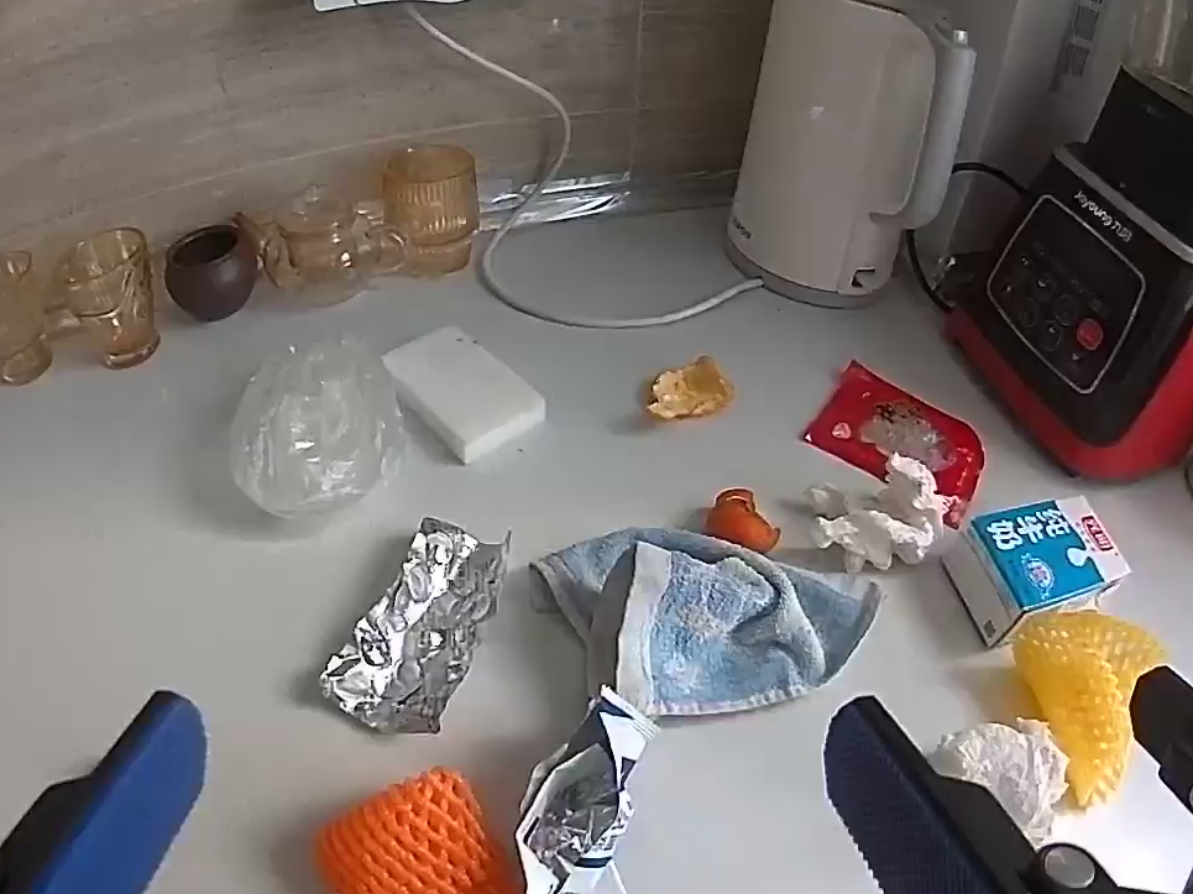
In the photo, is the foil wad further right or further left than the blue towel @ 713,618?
left
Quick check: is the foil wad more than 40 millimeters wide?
yes
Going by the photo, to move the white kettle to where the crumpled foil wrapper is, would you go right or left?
left
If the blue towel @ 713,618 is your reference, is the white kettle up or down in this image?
up
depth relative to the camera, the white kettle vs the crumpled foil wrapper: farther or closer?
farther
